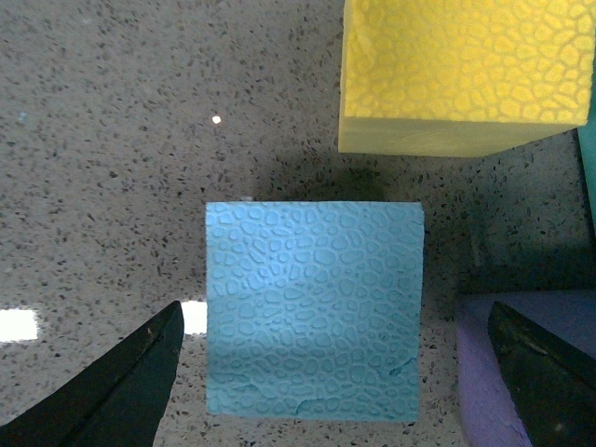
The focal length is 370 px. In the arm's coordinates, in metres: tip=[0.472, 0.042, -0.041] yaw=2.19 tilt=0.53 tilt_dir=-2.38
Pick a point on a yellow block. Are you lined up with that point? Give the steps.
Yellow block: pixel (466, 74)
Where the gripper would land: (327, 311)
Offset right in the image ≈ 0.031 m
Offset up in the image ≈ 0.057 m
Image right, in the arm's axes = (cos(yaw), sin(yaw)) = (cos(2.19), sin(2.19)) = (-0.580, 0.814)
Image up, in the arm's axes = (-sin(yaw), cos(yaw)) = (-0.814, -0.580)
Move = offset right × image right + offset up × image up = 0.031 × (-0.580, 0.814) + 0.057 × (-0.814, -0.580) = (-0.064, -0.008) m
New position = tip + move = (0.472, 0.042) + (-0.064, -0.008) = (0.408, 0.034) m
Distance to move = √((-0.064)² + (-0.008)²) = 0.064 m
Lined up (within 0.02 m)? 0.064 ≥ 0.02, so no
